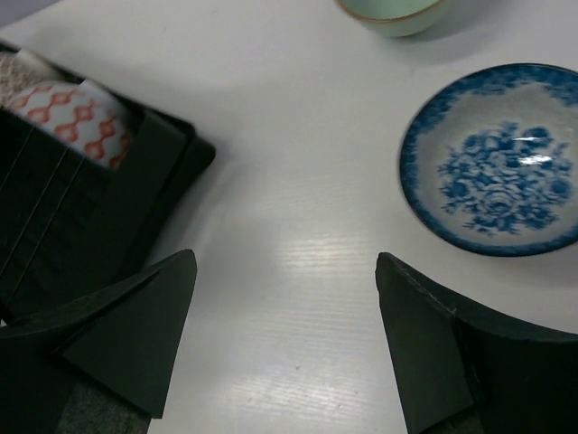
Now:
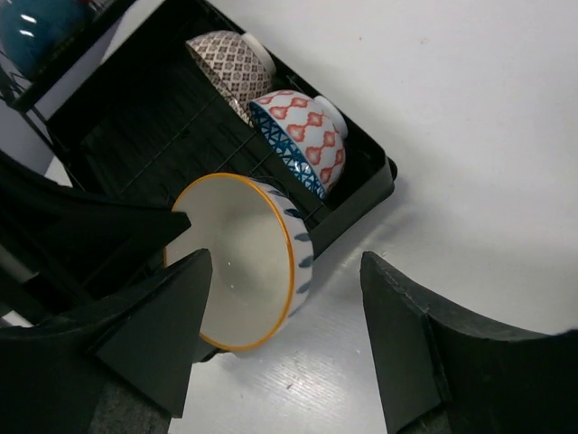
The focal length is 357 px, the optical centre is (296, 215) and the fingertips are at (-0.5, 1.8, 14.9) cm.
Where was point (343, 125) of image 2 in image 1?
[120, 106]
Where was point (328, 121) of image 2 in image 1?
[100, 110]
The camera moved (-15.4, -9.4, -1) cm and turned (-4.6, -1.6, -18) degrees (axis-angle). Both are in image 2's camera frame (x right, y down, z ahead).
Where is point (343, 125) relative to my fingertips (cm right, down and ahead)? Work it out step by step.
Same point in image 1: (120, 106)
Lens distortion: small
With the camera's turn undone = (120, 106) rotated by (4.6, 1.6, 18) degrees = (174, 26)
Parallax in x = 174 - 343 = -169 px
Pixels from centre = 174 - 296 = -122 px
Depth = (focal length × move right - pixels from centre × move ahead) / parallax = (357 × (-15.4) - (-122) × (-1)) / (-169) = (-5497.8 - 122) / (-169) = -5619.8 / (-169) = 33.3 cm
Right of the camera = (x - centre x) × depth / focal length = (343 - 296) × 33.3 / 357 = 4.4 cm
Down from the camera = (y - centre y) × depth / focal length = (125 - 215) × 33.3 / 357 = -8.4 cm
Offset = (right, down, depth) - fingertips = (4.4, -8.4, 33.3) - (-0.5, 1.8, 14.9) = (4.9, -10.2, 18.4) cm
Would closing now pinch that exact spot? no
